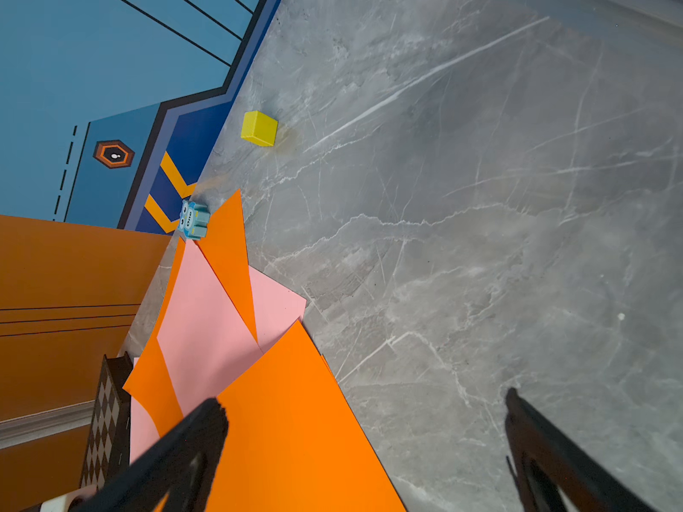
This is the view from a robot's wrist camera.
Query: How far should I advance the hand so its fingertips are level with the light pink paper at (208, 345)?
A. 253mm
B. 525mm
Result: A.
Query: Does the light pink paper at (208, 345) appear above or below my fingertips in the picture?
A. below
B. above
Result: B.
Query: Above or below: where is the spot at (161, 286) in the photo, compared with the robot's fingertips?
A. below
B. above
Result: B.
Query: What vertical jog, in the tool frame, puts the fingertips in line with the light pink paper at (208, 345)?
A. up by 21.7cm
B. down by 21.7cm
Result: B.
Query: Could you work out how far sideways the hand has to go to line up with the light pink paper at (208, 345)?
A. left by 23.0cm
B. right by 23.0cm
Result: A.
